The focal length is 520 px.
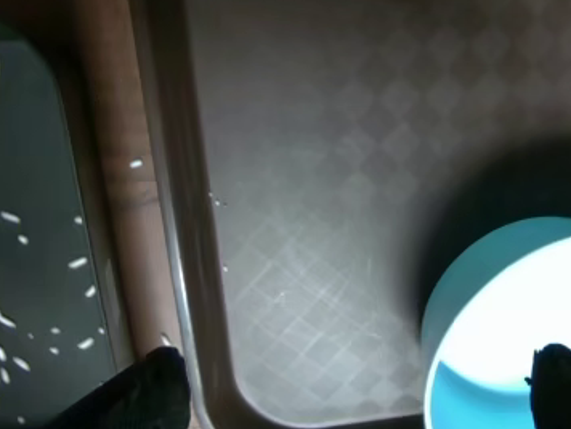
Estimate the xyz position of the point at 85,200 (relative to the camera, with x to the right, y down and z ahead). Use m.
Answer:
(-0.071, -0.006, 0.199)

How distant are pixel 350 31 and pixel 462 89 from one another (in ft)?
0.158

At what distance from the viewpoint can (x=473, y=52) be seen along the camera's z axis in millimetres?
185

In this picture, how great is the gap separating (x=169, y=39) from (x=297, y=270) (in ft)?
0.323

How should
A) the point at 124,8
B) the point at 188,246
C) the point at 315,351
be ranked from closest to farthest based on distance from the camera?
the point at 124,8, the point at 188,246, the point at 315,351

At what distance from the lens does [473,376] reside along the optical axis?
233mm

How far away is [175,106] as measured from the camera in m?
0.189

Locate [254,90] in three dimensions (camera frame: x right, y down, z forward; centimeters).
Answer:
(-1.1, -4.4, 18.8)

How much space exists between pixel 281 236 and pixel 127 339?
75 mm

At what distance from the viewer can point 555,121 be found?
0.638 feet

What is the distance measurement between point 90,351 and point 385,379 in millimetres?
123

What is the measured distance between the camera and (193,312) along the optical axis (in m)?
0.206

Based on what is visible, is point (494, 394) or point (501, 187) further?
point (494, 394)

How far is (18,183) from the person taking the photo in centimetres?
19.7

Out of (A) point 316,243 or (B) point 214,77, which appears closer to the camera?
(B) point 214,77

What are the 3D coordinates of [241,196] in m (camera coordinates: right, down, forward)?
(-0.016, -0.007, 0.201)

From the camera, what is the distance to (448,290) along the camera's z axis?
195 millimetres

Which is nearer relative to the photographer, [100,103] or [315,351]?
[100,103]

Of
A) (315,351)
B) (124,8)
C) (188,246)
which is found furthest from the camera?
(315,351)

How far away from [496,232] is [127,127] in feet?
0.477

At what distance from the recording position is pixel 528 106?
192 mm

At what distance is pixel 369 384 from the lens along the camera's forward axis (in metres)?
0.232

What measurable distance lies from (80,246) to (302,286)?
0.085m
